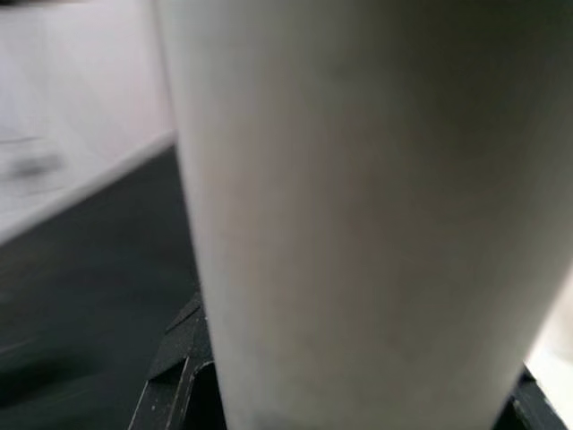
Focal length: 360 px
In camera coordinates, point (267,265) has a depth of 0.06 meters.
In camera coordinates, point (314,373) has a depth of 0.06 meters.
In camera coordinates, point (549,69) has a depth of 0.05 meters.
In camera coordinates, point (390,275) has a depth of 0.05 meters.
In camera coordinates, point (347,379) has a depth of 0.06 meters.
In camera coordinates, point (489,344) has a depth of 0.06 meters.
